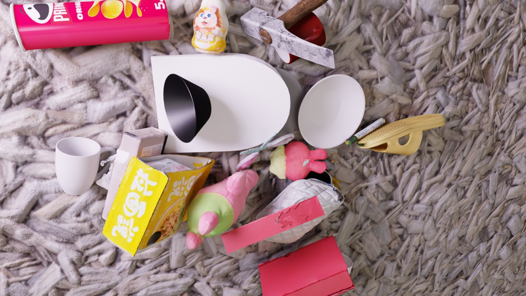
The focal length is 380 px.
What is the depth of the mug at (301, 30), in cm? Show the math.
Edge pixels: (278, 54), (322, 24)
Real size: about 10.3 cm
Size in the image = sqrt((322 - 278)^2 + (54 - 24)^2) = 53 px
Distance from the camera = focal length * real size / size in the image = 380 * 10.3 / 53 = 73.8 cm
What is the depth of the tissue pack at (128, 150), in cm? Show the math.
Edge pixels: (167, 135), (102, 212)
Real size: about 19.0 cm
Size in the image = sqrt((167 - 102)^2 + (212 - 135)^2) = 101 px
Distance from the camera = focal length * real size / size in the image = 380 * 19.0 / 101 = 71.5 cm
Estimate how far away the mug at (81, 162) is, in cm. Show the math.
Edge pixels: (55, 152), (115, 152)
Real size: about 11.0 cm
Size in the image = 115 - 55 = 60 px
Distance from the camera = focal length * real size / size in the image = 380 * 11.0 / 60 = 69.7 cm
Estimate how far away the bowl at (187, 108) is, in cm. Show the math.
Edge pixels: (185, 79), (185, 142)
Real size: about 11.5 cm
Size in the image = 142 - 79 = 63 px
Distance from the camera = focal length * real size / size in the image = 380 * 11.5 / 63 = 69.4 cm
